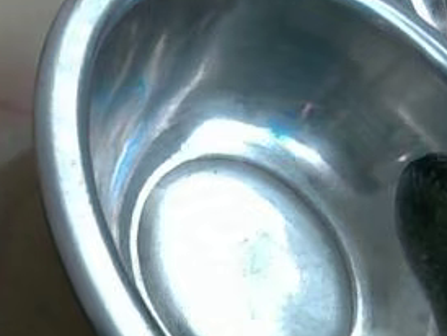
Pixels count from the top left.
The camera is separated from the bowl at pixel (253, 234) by 15 centimetres.
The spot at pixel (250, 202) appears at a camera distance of 16 centimetres.
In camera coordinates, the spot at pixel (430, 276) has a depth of 10 centimetres.
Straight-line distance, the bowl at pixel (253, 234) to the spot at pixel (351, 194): 3 centimetres.
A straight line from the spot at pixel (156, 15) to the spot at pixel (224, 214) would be 5 centimetres long.
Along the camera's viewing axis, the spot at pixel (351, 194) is 17 centimetres out.
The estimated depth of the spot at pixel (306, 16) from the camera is 15 centimetres.
